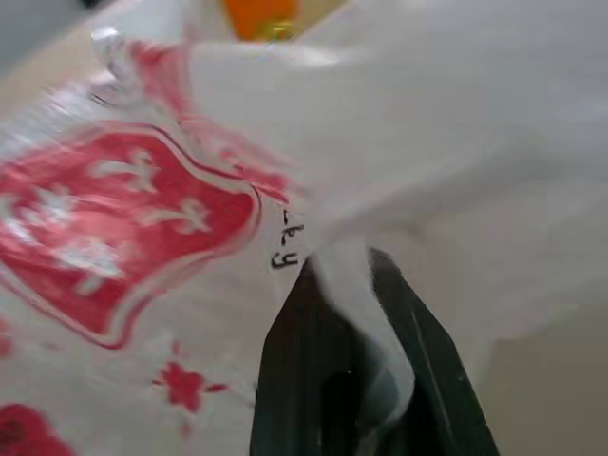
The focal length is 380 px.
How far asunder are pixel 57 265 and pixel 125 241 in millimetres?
37

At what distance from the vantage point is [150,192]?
19.2 centimetres

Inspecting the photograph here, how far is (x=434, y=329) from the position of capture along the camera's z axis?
0.07 meters

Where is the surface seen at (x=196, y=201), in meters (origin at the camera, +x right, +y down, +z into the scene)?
(-0.053, -0.013, 0.184)

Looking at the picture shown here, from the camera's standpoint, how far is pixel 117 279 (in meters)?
0.18

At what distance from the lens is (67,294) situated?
179 mm

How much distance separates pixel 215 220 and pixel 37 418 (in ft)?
0.37

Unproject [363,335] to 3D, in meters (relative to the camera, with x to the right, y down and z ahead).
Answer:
(0.010, 0.018, 0.064)

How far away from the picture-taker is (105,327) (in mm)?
169

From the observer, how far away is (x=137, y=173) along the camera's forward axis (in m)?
0.20

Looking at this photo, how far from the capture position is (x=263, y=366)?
65mm

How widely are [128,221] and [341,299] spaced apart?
0.506 feet

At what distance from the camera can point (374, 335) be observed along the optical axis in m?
0.06

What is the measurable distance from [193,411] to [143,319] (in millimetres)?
46

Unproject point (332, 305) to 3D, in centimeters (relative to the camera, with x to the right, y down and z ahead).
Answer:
(0.5, 1.4, 6.7)

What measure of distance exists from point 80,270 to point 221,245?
2.94 inches

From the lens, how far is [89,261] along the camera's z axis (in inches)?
7.21
